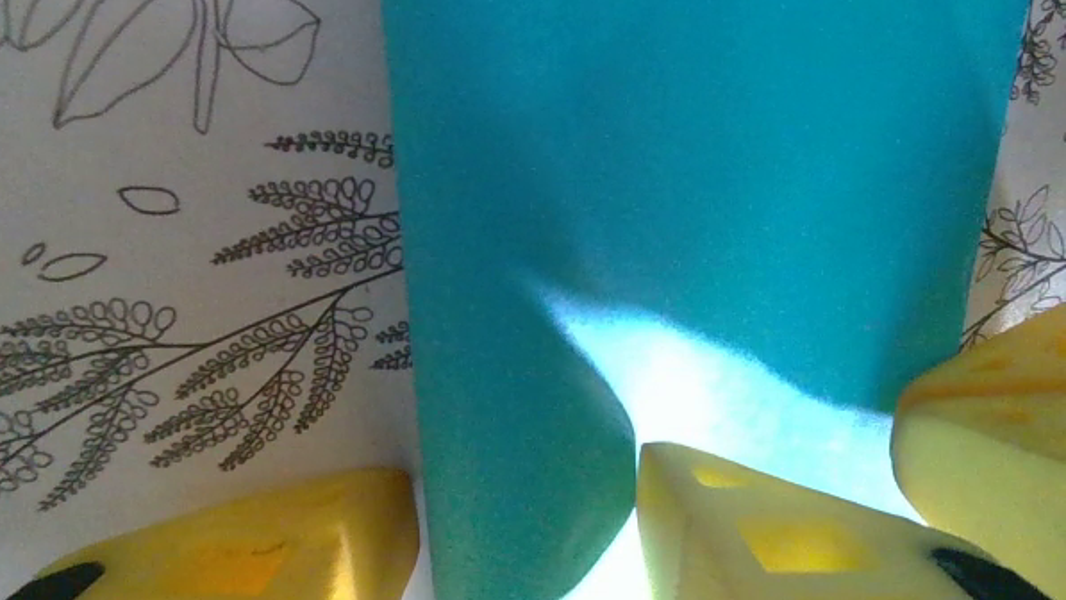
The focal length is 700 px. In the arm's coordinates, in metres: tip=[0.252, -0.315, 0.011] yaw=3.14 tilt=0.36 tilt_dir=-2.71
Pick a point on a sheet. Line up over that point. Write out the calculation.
Sheet: pixel (691, 118)
Going straight down, the gripper lands at: (514, 480)
Offset right in the image ≈ 0.022 m
Offset up in the image ≈ 0.048 m
Image right, in the arm's axes = (cos(yaw), sin(yaw)) = (cos(3.14), sin(3.14)) = (-1.000, 0.002)
Image up, in the arm's axes = (-sin(yaw), cos(yaw)) = (-0.002, -1.000)
Move = offset right · image right + offset up · image up = 0.022 · (-1.000, 0.002) + 0.048 · (-0.002, -1.000) = (-0.022, -0.048) m
New position = tip + move = (0.252, -0.315) + (-0.022, -0.048) = (0.230, -0.363) m
Length of the move = √((-0.022)² + (-0.048)²) = 0.053 m
Lined up to begin with (within 0.02 m)? 0.053 ≥ 0.02, so no
